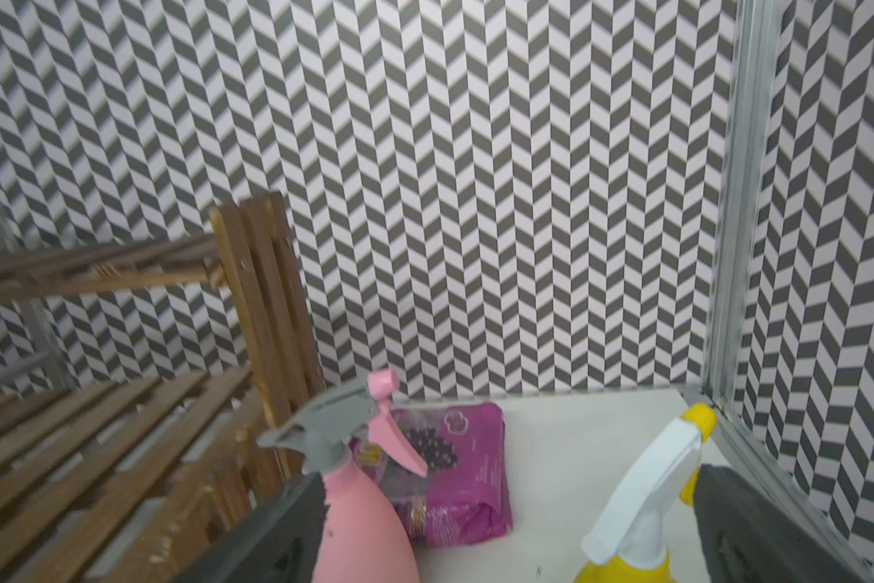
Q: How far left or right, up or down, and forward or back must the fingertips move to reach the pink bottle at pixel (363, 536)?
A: Left: 3.3 in; down: 6.7 in; forward: 3.4 in.
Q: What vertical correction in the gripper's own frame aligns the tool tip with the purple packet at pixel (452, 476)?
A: Down: 9.0 in.
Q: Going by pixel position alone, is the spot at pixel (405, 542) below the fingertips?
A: Yes.
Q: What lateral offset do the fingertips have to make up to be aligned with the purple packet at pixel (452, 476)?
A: Left: 1.3 in.
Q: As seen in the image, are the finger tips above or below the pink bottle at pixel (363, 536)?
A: Above.
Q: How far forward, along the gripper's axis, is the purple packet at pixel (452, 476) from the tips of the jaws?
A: 6.7 in.
